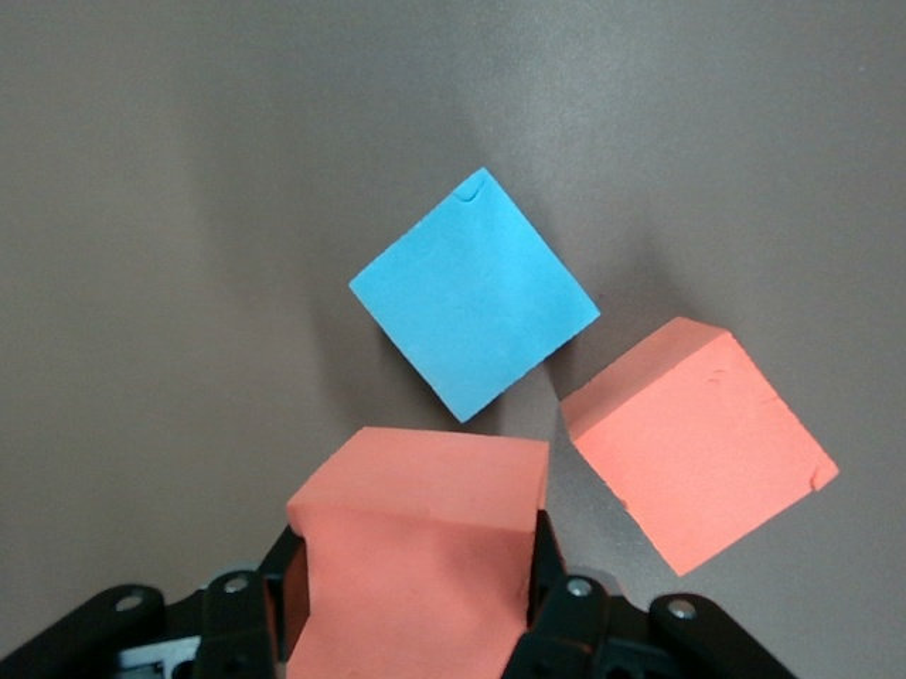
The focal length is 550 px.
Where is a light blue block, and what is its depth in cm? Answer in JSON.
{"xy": [474, 294], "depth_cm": 17.8}
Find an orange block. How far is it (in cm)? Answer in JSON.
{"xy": [419, 552], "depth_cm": 12.7}
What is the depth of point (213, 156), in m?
0.24
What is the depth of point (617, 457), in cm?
18.0
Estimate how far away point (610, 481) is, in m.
0.18
